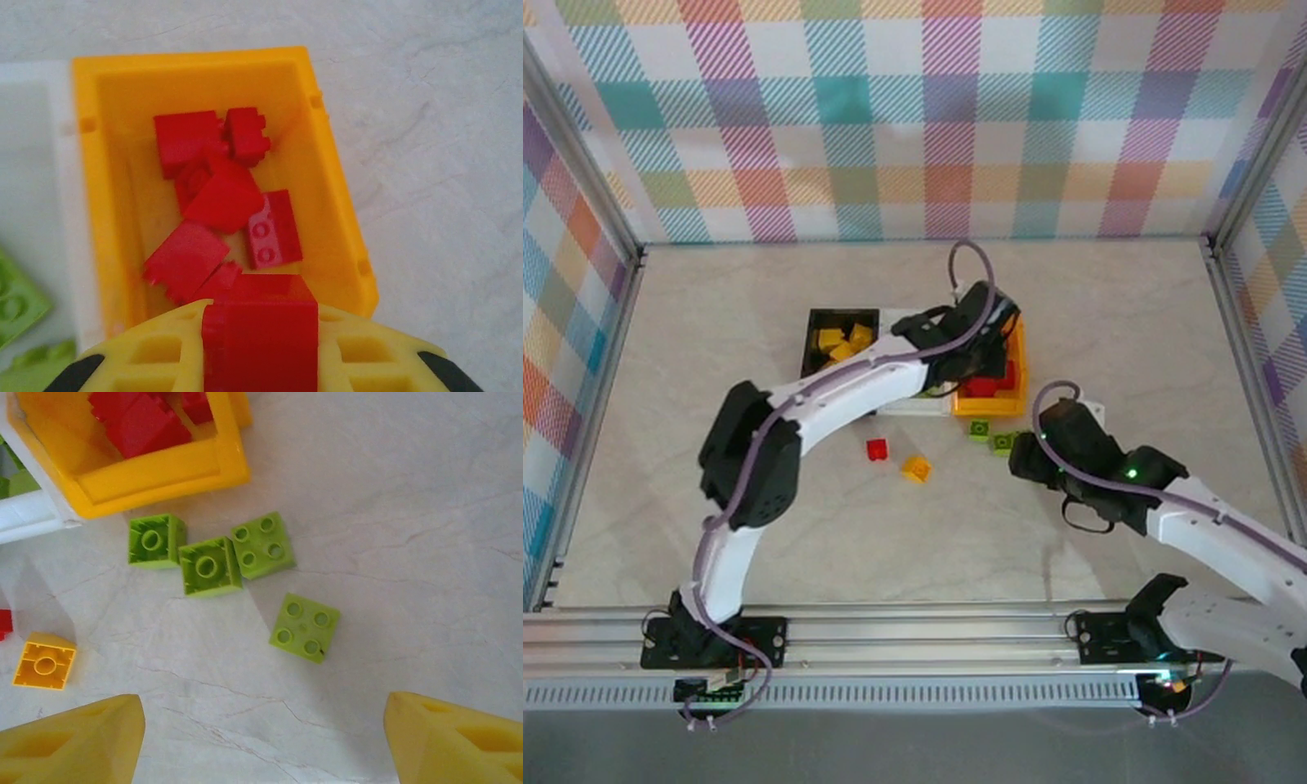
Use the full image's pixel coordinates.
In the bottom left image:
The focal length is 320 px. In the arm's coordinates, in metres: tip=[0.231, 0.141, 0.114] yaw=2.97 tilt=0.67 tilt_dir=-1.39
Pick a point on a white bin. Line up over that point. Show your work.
White bin: at (28, 514)
Where the gripper would land: (308, 674)
Gap right in the picture ≈ -0.183 m
Gap up in the picture ≈ 0.107 m
Picture right, in the arm's axes = (cos(yaw), sin(yaw)) = (cos(2.97), sin(2.97)) = (-0.985, 0.171)
Picture up, in the arm's axes = (-sin(yaw), cos(yaw)) = (-0.171, -0.985)
Move = gap right * picture right + gap up * picture up = -0.183 * (-0.985, 0.171) + 0.107 * (-0.171, -0.985) = (0.162, -0.137) m
Goal = tip + move = (0.231, 0.141) + (0.162, -0.137) = (0.393, 0.004) m
Distance to move = sqrt(0.162^2 + (-0.137)^2) = 0.212 m
Already lined up (within 0.02 m)? 0.212 >= 0.02, so no
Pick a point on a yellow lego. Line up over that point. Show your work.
Yellow lego: at (44, 661)
Where the gripper would land: (308, 674)
Gap right in the picture ≈ -0.184 m
Gap up in the picture ≈ 0.007 m
Picture right, in the arm's axes = (cos(yaw), sin(yaw)) = (cos(2.97), sin(2.97)) = (-0.985, 0.171)
Picture up, in the arm's axes = (-sin(yaw), cos(yaw)) = (-0.171, -0.985)
Move = gap right * picture right + gap up * picture up = -0.184 * (-0.985, 0.171) + 0.007 * (-0.171, -0.985) = (0.180, -0.038) m
Goal = tip + move = (0.231, 0.141) + (0.180, -0.038) = (0.411, 0.103) m
Distance to move = sqrt(0.180^2 + (-0.038)^2) = 0.184 m
Already lined up (within 0.02 m)? 0.184 >= 0.02, so no
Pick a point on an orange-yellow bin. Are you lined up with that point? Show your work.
Orange-yellow bin: at (164, 473)
Where the gripper would land: (308, 674)
Gap right in the picture ≈ -0.076 m
Gap up in the picture ≈ 0.119 m
Picture right, in the arm's axes = (cos(yaw), sin(yaw)) = (cos(2.97), sin(2.97)) = (-0.985, 0.171)
Picture up, in the arm's axes = (-sin(yaw), cos(yaw)) = (-0.171, -0.985)
Move = gap right * picture right + gap up * picture up = -0.076 * (-0.985, 0.171) + 0.119 * (-0.171, -0.985) = (0.055, -0.130) m
Goal = tip + move = (0.231, 0.141) + (0.055, -0.130) = (0.286, 0.011) m
Distance to move = sqrt(0.055^2 + (-0.130)^2) = 0.141 m
Lined up (within 0.02 m)? 0.141 >= 0.02, so no
